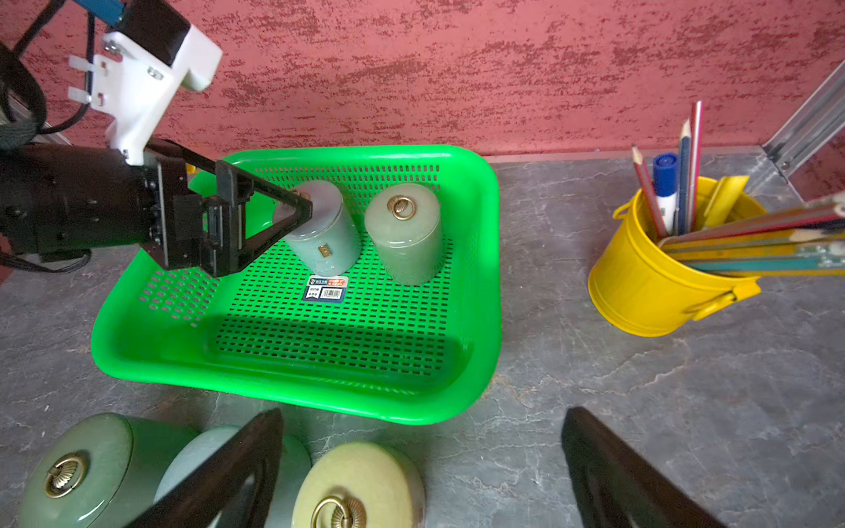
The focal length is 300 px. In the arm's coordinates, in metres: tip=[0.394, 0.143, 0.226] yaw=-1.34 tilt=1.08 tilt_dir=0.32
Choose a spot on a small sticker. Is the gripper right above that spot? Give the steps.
Small sticker: pixel (325, 287)
Going straight down, the gripper lands at: (455, 462)
Gap right in the picture ≈ -0.152 m
Gap up in the picture ≈ 0.172 m
Picture right, in the arm's axes = (cos(yaw), sin(yaw)) = (cos(-1.34), sin(-1.34)) = (0.229, -0.973)
Picture up, in the arm's axes = (-sin(yaw), cos(yaw)) = (0.973, 0.229)
Move = gap right * picture right + gap up * picture up = -0.152 * (0.229, -0.973) + 0.172 * (0.973, 0.229) = (0.133, 0.187) m
Target = tip + move = (0.394, 0.143) + (0.133, 0.187) = (0.527, 0.330) m
Distance to move = sqrt(0.133^2 + 0.187^2) = 0.229 m
Lined up (within 0.02 m)? 0.229 >= 0.02, so no
